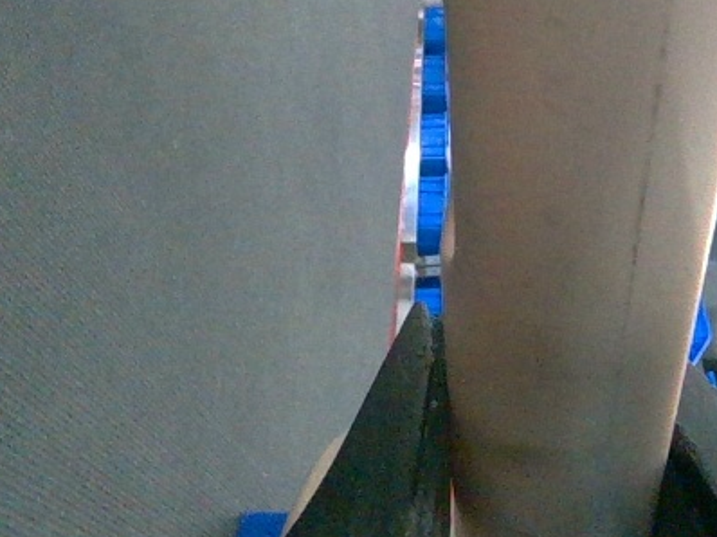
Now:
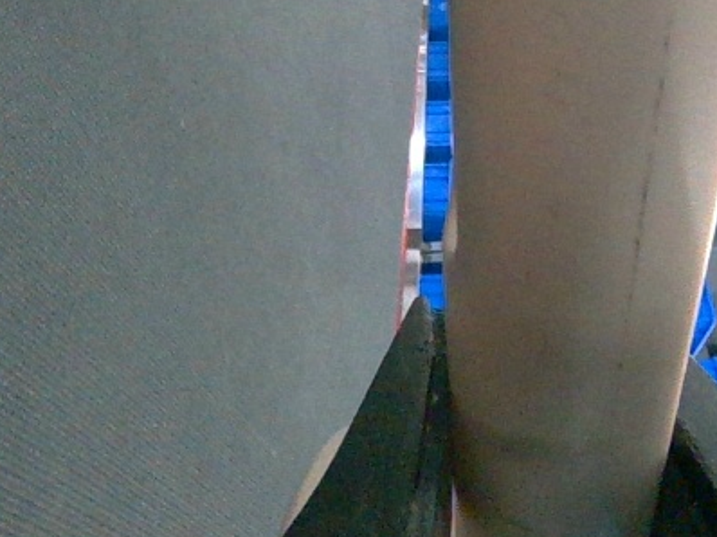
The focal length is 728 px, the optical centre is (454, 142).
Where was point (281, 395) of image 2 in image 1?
[273, 415]
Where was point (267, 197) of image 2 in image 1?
[260, 216]
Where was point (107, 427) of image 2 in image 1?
[96, 453]
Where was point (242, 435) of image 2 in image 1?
[233, 456]
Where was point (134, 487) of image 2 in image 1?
[122, 512]
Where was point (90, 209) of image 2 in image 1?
[82, 233]
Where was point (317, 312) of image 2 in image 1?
[310, 331]
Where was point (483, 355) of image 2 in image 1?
on the gripper
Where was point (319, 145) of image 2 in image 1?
[313, 162]
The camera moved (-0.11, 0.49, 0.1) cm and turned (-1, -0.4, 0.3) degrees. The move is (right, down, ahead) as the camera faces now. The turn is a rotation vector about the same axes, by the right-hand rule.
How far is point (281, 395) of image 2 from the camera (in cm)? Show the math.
Same point in image 1: (273, 415)
Lens distortion: small
Without the rotation = (273, 415) rotated by (1, 0.4, -0.3) degrees = (281, 401)
Parallax in y = 401 - 395 = 6 px, too small to triangulate
Depth ≈ 44.7 cm
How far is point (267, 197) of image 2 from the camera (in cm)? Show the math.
Same point in image 1: (260, 216)
Lens distortion: small
Without the rotation = (260, 216) rotated by (1, 0.4, -0.3) degrees = (266, 204)
Parallax in y = 204 - 197 = 7 px, too small to triangulate
Depth ≈ 44.4 cm
